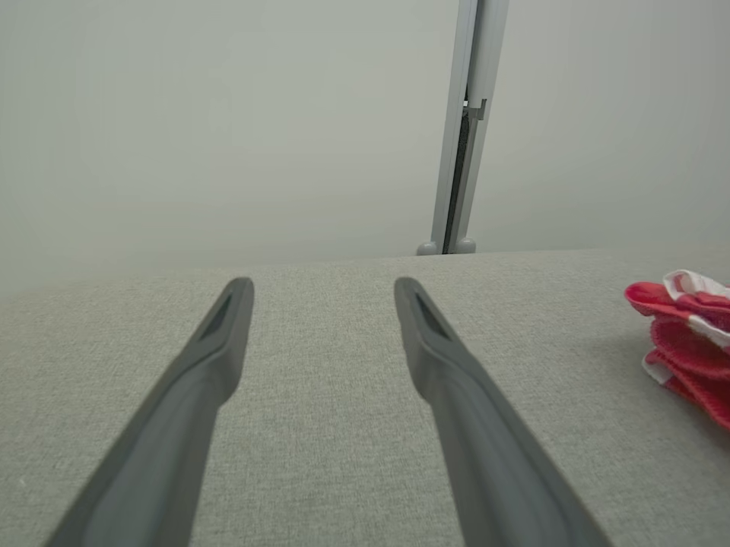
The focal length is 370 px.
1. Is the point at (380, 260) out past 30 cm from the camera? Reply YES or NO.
YES
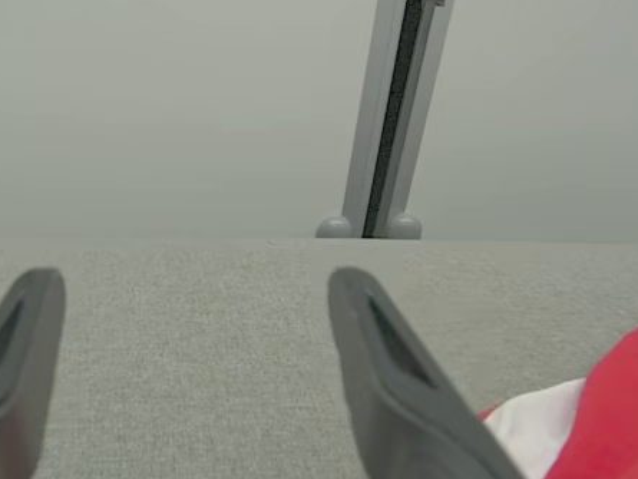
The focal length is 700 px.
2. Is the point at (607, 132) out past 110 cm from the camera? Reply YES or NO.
NO
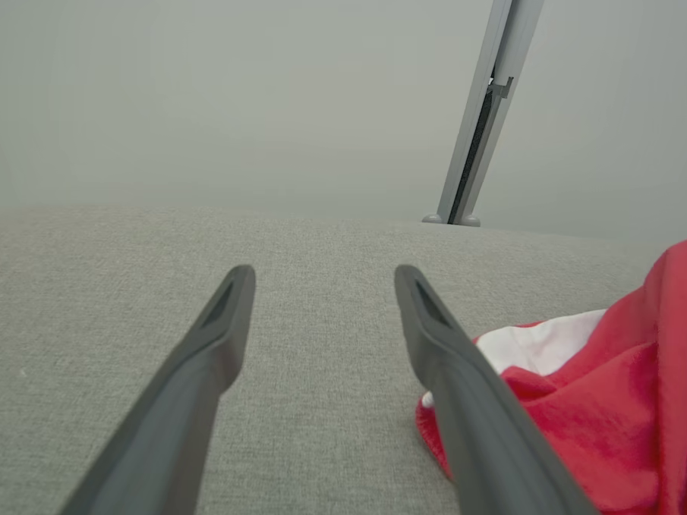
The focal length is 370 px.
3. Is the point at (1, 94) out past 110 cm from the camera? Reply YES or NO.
NO
